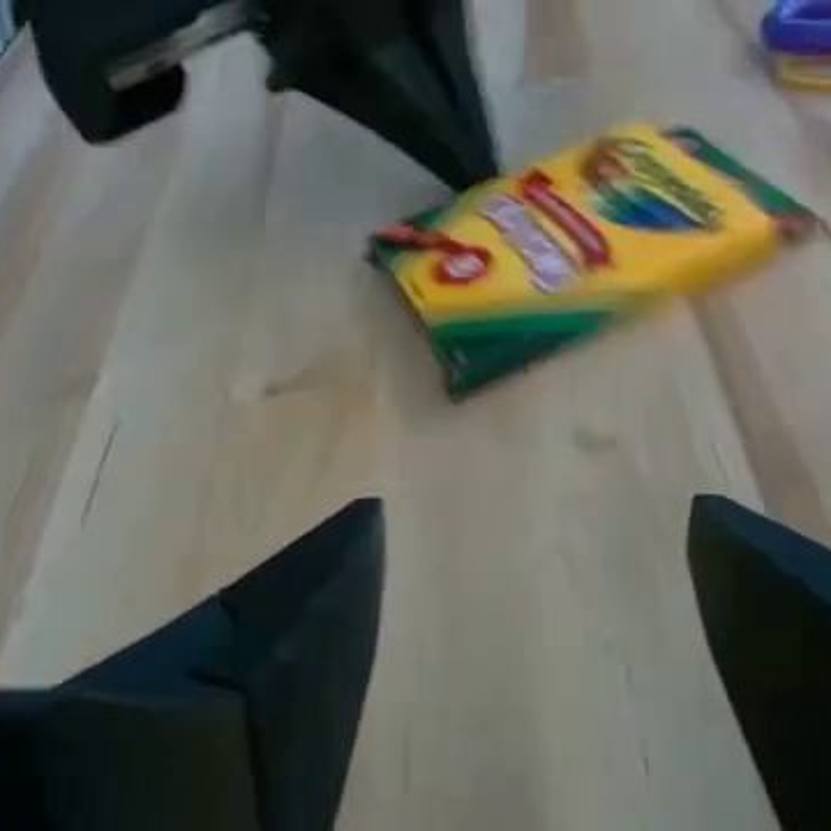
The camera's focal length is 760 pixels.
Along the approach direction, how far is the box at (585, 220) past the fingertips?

12.9cm.

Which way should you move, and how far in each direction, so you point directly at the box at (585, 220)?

1.8cm right / 3.1cm up.

